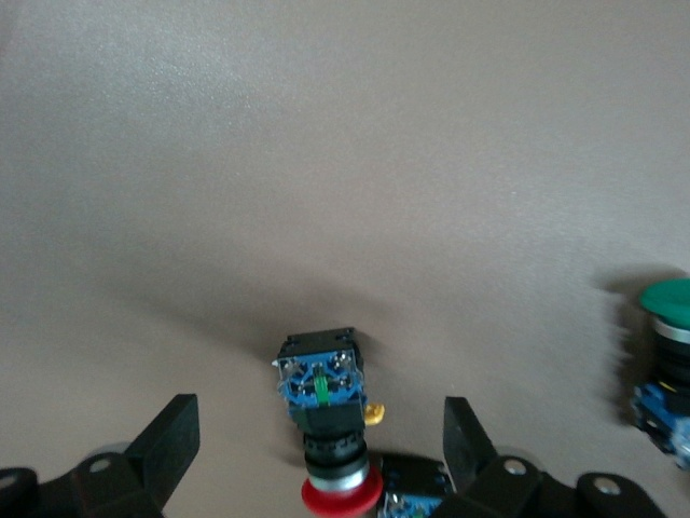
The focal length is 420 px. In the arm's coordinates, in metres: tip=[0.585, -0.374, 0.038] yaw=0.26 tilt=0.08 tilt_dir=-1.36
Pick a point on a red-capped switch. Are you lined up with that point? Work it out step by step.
Red-capped switch: at (323, 417)
Where the gripper would land: (324, 402)
Error right in the image ~ 0.000 m
Error up in the image ~ -0.007 m
Image right, in the arm's axes = (cos(yaw), sin(yaw)) = (cos(0.26), sin(0.26)) = (0.966, 0.257)
Image up, in the arm's axes = (-sin(yaw), cos(yaw)) = (-0.257, 0.966)
Move = error right * image right + error up * image up = 0.000 * (0.966, 0.257) + (-0.007) * (-0.257, 0.966) = (0.002, -0.007) m
New position = tip + move = (0.585, -0.374) + (0.002, -0.007) = (0.587, -0.381) m
Distance to move = sqrt(0.002**2 + (-0.007)**2) = 0.007 m
Lined up (within 0.02 m)? 0.007 < 0.02, so yes
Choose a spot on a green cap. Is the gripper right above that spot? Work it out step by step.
Green cap: at (666, 303)
Where the gripper would land: (324, 402)
Error right in the image ~ 0.145 m
Error up in the image ~ 0.040 m
Image right, in the arm's axes = (cos(yaw), sin(yaw)) = (cos(0.26), sin(0.26)) = (0.966, 0.257)
Image up, in the arm's axes = (-sin(yaw), cos(yaw)) = (-0.257, 0.966)
Move = error right * image right + error up * image up = 0.145 * (0.966, 0.257) + 0.040 * (-0.257, 0.966) = (0.130, 0.076) m
New position = tip + move = (0.585, -0.374) + (0.130, 0.076) = (0.715, -0.298) m
Distance to move = sqrt(0.130**2 + 0.076**2) = 0.151 m
Lined up (within 0.02 m)? 0.151 >= 0.02, so no
